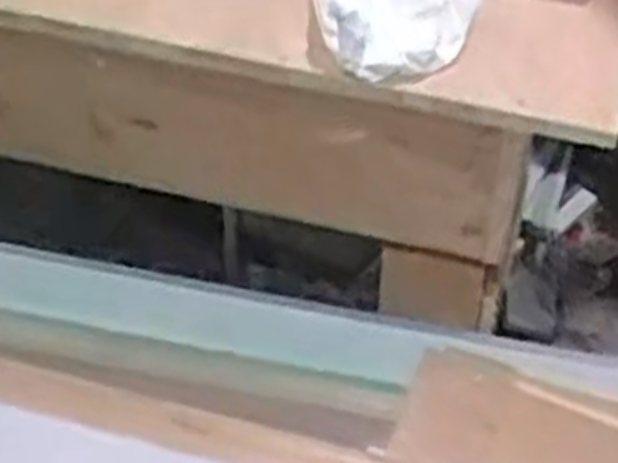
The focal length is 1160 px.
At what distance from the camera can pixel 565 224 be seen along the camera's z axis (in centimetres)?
170.6

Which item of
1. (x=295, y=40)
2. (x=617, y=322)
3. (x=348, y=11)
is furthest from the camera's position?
(x=617, y=322)

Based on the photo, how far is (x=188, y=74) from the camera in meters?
1.015

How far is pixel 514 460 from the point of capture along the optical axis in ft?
3.517

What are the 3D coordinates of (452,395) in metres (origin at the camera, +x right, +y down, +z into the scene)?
(0.132, 0.152, 1.069)

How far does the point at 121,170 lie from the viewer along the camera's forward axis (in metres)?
1.126

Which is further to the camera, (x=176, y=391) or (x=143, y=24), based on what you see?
(x=176, y=391)

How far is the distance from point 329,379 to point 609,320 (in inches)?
24.00

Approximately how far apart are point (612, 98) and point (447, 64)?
0.451ft

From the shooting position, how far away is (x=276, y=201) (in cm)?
104.6

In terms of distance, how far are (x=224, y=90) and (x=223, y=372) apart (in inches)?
13.89

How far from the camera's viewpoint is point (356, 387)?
1202mm

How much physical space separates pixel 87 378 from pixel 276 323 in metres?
0.199

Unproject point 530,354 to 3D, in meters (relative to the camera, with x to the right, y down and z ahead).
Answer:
(0.223, 0.125, 1.162)

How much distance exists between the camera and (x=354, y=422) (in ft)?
3.861

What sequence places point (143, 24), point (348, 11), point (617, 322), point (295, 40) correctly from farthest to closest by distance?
point (617, 322) > point (295, 40) > point (143, 24) > point (348, 11)

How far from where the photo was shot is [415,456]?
3.516ft

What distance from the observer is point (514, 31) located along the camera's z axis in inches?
38.12

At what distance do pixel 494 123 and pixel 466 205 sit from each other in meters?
0.076

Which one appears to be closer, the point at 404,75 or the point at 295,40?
the point at 404,75

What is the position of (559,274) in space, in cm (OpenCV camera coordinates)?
(36.3, 6.3, 166.6)

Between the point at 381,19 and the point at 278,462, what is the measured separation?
0.461m

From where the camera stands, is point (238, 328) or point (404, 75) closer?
point (404, 75)
